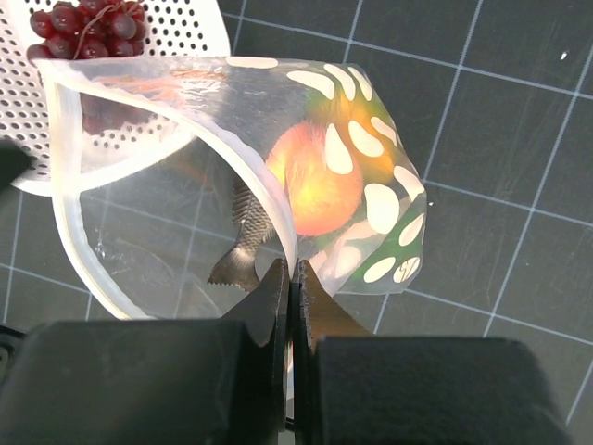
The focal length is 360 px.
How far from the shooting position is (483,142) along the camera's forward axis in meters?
0.337

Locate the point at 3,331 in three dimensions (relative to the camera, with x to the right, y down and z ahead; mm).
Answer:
(-357, 132, 436)

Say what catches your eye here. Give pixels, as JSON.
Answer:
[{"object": "zipper", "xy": [278, 218]}]

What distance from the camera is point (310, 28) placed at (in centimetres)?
34.5

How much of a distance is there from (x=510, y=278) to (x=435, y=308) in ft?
0.251

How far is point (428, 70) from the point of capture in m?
0.336

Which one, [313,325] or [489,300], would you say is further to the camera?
[489,300]

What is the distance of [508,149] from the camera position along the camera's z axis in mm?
335

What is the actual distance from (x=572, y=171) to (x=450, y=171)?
0.107 meters

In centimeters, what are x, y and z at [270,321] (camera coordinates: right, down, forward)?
(-0.6, 2.2, 8.1)

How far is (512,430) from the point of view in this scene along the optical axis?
29 millimetres

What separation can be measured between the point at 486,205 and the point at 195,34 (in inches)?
12.96

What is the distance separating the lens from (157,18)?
358mm

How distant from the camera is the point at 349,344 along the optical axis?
0.110 ft

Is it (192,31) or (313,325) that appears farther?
(192,31)

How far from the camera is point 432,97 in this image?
33.8 cm

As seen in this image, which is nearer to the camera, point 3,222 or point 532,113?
point 532,113

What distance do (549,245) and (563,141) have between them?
3.80 inches
